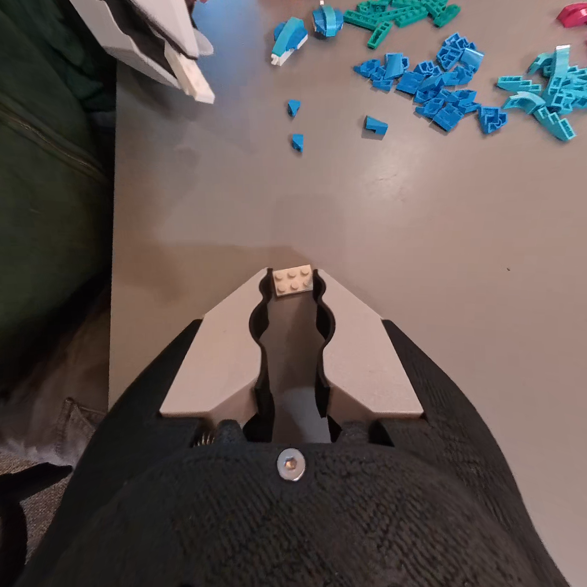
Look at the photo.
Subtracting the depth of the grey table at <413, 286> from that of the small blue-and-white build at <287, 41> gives 4.7 cm.
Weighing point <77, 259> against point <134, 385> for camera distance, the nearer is point <134, 385>.
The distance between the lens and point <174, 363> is 7.7 cm.
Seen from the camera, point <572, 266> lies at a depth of 15.9 cm.
